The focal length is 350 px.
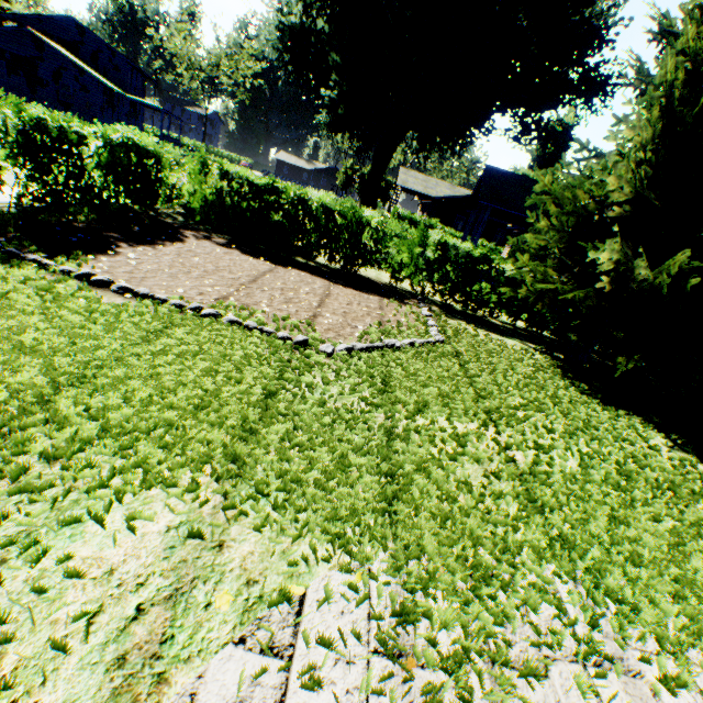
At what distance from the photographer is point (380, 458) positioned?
10.6 ft

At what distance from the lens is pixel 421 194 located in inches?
1704

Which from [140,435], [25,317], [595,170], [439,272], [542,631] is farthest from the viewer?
[439,272]

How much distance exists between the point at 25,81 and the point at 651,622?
52320 millimetres

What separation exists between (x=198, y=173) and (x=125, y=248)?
3.87 m

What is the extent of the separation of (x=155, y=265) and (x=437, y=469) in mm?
5719

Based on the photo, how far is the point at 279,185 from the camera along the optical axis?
30.2 feet

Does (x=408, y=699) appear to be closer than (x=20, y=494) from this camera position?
Yes

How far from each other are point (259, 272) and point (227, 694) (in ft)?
23.1

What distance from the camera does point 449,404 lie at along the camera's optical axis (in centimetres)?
455

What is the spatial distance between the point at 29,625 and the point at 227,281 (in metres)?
5.59

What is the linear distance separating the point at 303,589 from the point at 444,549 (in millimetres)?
1076

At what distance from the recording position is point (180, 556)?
1982 millimetres

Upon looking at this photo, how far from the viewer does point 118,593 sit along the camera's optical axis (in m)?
1.74

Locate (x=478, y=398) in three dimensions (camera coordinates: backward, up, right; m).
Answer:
(-4.90, -0.65, 1.77)

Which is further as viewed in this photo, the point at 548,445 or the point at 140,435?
the point at 548,445

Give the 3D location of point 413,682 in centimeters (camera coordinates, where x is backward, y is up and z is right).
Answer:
(-177, -167, 31)

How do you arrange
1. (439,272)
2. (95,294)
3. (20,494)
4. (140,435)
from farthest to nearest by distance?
(439,272) > (95,294) > (140,435) > (20,494)

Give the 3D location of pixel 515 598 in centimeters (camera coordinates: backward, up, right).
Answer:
(-236, -166, 110)

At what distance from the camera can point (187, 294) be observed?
17.6 ft

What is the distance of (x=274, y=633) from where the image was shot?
1.77 metres

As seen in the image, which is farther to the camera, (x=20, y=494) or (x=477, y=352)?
(x=477, y=352)

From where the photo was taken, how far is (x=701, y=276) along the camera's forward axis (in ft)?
21.5
